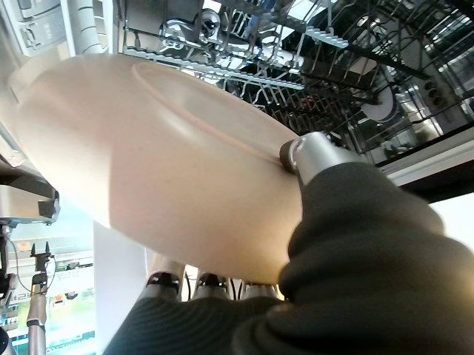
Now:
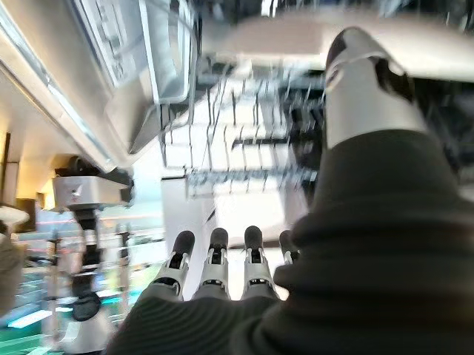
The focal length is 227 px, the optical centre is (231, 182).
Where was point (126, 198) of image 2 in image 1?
[46, 213]
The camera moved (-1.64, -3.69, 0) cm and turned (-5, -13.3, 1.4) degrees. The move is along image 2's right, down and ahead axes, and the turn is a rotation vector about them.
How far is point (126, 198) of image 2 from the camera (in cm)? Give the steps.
Match in image 1: (46, 213)
Lens distortion: small
Without the rotation = (46, 213) rotated by (5, 13.3, -1.4) degrees = (122, 193)
Disparity in y = 193 − 198 = -5 px, too small to triangulate
Depth by eye ≈ 151.8 cm
